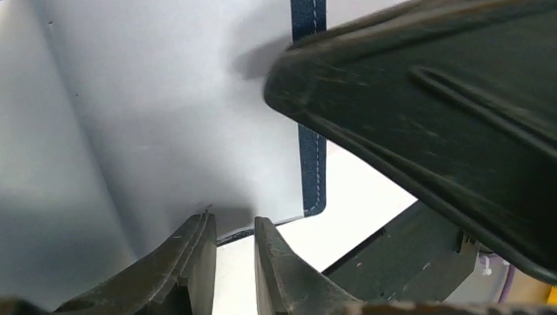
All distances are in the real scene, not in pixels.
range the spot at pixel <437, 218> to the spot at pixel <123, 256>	247 mm
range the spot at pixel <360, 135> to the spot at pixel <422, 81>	19 mm
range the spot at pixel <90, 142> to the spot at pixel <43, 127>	17 mm
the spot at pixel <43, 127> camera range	109 mm
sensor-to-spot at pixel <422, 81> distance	95 mm
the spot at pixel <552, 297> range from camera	671 mm
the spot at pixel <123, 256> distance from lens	143 mm
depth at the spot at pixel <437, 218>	322 mm
